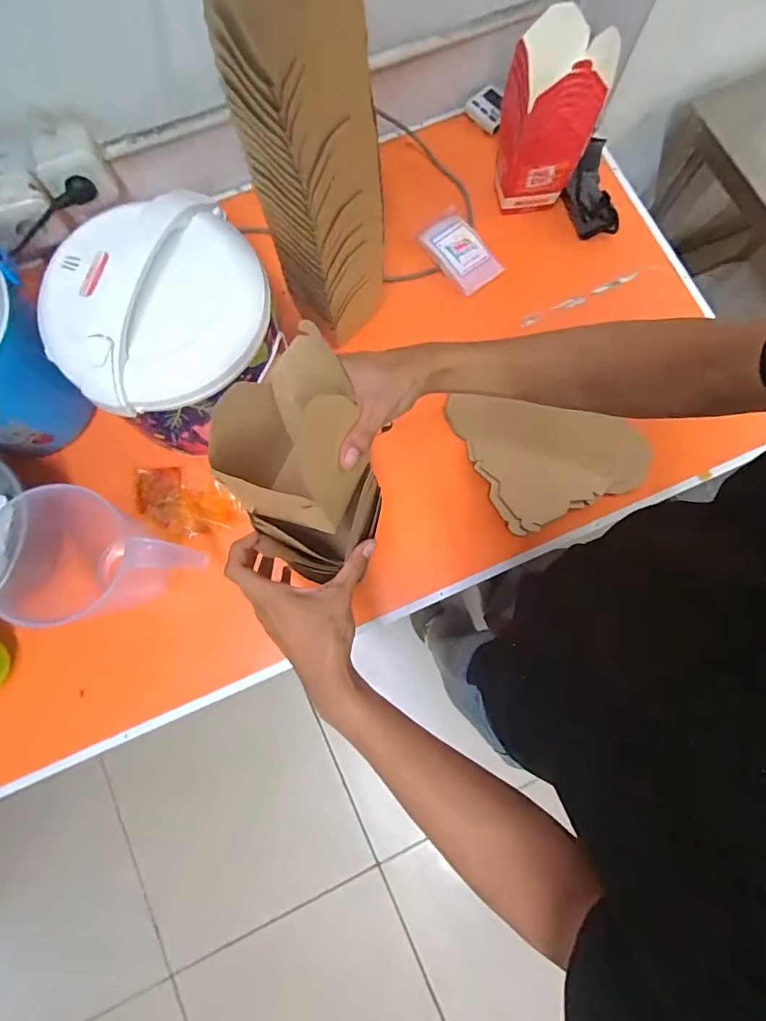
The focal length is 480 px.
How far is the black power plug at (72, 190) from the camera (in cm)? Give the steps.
Endpoints: (52, 198), (97, 198)
Physical span ≈ 6.0 cm
Span in pixels = 97 - 52 = 45 px
Distance = focal length * physical span / span in pixels = 480 * 6.0 / 45 = 64.0 cm
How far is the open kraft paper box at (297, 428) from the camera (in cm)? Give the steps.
Endpoints: (305, 320), (305, 527)
Physical span ≈ 18.5 cm
Span in pixels = 527 - 320 = 207 px
Distance = focal length * physical span / span in pixels = 480 * 18.5 / 207 = 42.9 cm
